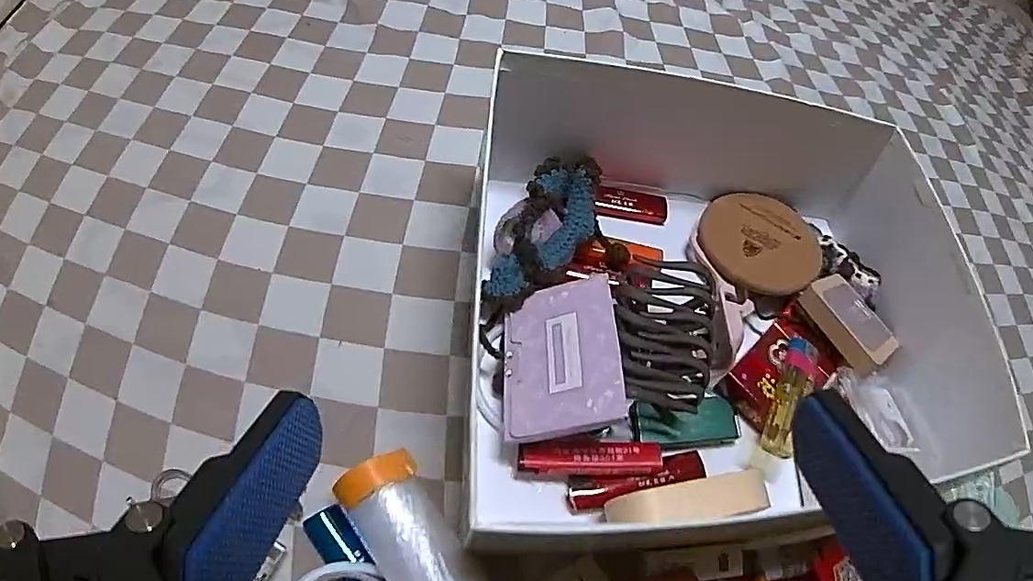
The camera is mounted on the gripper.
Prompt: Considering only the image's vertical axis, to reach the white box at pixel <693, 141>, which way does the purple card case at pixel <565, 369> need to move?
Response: up

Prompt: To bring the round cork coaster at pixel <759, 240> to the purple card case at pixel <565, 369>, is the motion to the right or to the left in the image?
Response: left

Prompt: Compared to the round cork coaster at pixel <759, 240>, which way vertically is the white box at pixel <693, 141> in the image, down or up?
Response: up

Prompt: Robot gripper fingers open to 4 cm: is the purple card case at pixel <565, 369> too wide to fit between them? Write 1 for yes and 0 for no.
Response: 1

